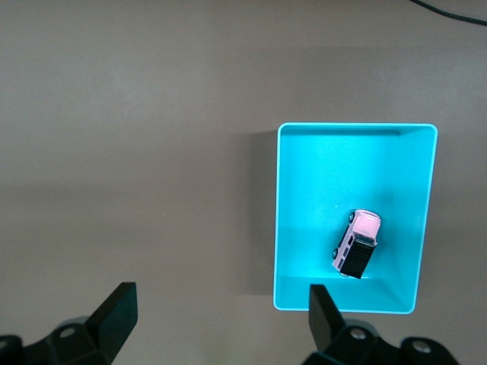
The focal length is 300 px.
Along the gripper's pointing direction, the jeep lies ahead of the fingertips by 364 millimetres.
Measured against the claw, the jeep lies right.
